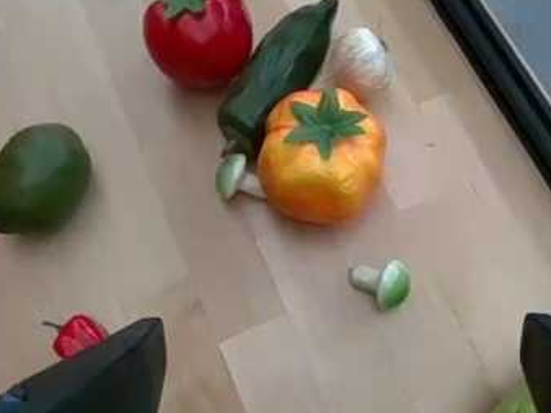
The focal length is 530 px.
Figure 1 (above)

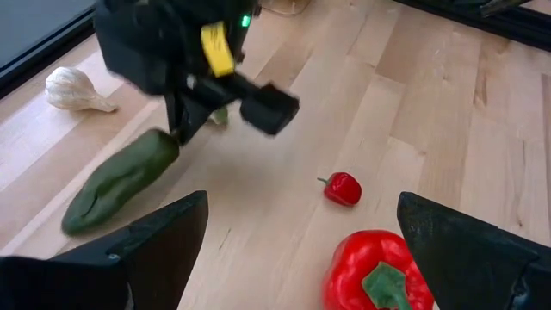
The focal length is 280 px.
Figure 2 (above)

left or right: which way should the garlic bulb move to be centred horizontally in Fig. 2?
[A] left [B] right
B
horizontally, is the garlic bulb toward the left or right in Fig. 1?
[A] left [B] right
B
